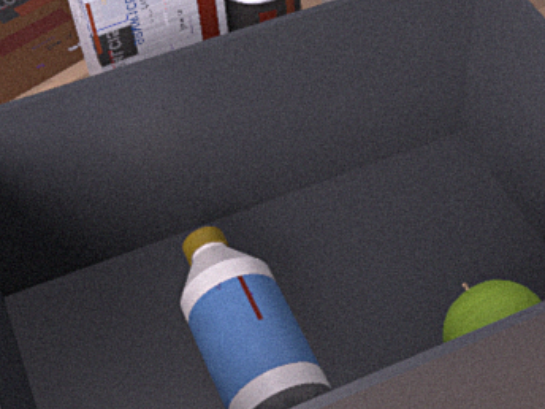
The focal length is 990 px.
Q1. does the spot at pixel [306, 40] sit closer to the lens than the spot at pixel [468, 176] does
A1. Yes.

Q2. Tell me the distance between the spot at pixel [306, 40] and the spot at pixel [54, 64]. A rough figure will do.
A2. 1.25 meters.

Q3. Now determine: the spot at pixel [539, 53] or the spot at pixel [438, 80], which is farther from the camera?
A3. The spot at pixel [438, 80].

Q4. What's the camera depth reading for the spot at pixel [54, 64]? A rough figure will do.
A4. 1.81 meters.

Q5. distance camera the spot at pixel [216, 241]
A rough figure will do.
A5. 0.67 meters.

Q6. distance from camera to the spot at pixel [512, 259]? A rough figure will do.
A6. 0.70 meters.

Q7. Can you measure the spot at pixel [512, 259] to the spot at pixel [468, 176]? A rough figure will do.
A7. 0.08 meters.

